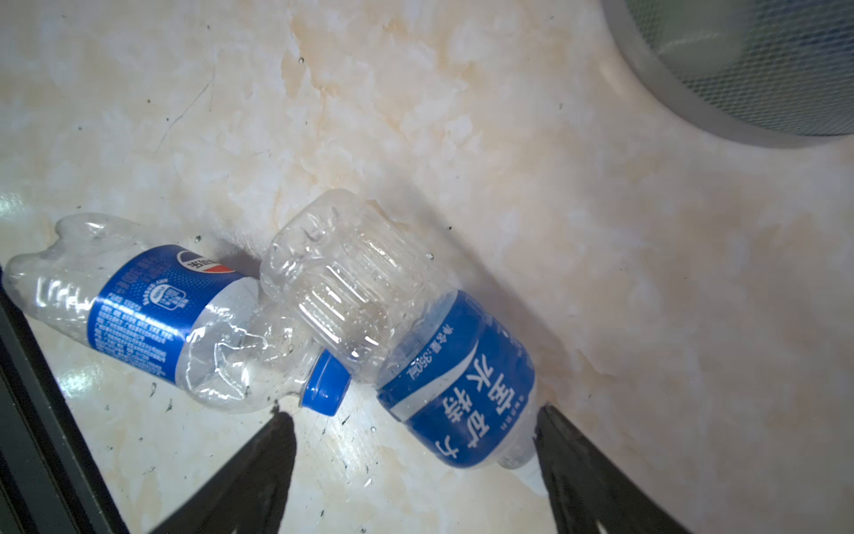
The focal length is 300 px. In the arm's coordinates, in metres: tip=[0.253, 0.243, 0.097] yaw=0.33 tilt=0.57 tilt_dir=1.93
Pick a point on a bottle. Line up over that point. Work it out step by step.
Bottle: pixel (161, 308)
Spot straight below the gripper: (412, 397)
Offset right in the picture ≈ -0.109 m
Offset up in the picture ≈ 0.032 m
Picture right, in the arm's axes = (cos(yaw), sin(yaw)) = (cos(0.33), sin(0.33)) = (0.946, 0.324)
Picture up, in the arm's axes = (-sin(yaw), cos(yaw)) = (-0.324, 0.946)
Move = offset right * picture right + offset up * picture up = -0.109 * (0.946, 0.324) + 0.032 * (-0.324, 0.946) = (-0.113, -0.005) m
Goal = tip + move = (0.253, 0.243) + (-0.113, -0.005) = (0.140, 0.238) m
Length of the move = sqrt((-0.113)^2 + (-0.005)^2) = 0.113 m
Lined up before the move (within 0.02 m)? 0.113 >= 0.02, so no
